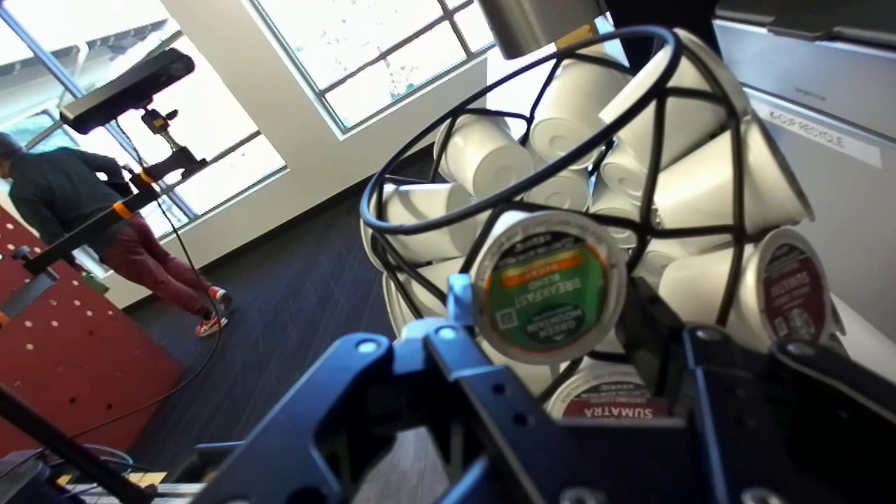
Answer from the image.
How wide should I open the fingers to get around the white plastic coffee pod? It's about 4.7 centimetres across.
Of the white label and the white plastic coffee pod, which sits deeper in the scene? That would be the white label.
From the camera, how far is the brushed-metal rectangular bin? Close to 30.3 centimetres.
